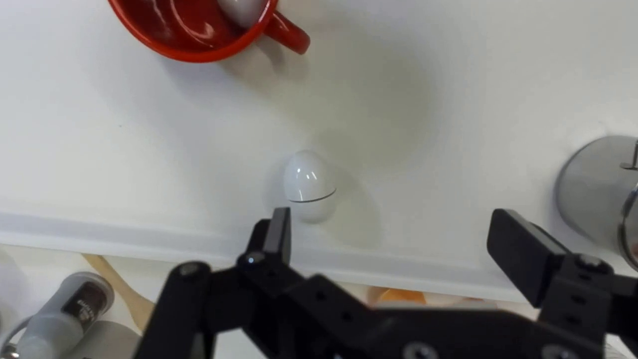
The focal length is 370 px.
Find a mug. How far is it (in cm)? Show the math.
Location: (194, 55)
Edge pixels: (128, 31), (304, 31)
Span in the image = 304 - 128 = 176 px
Actual span ≈ 9.4 cm
Distance from the camera = focal length * actual span / span in the image = 370 * 9.4 / 176 = 19.8 cm
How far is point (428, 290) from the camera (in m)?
0.302
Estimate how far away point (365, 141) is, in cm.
28.8
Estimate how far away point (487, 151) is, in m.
0.292
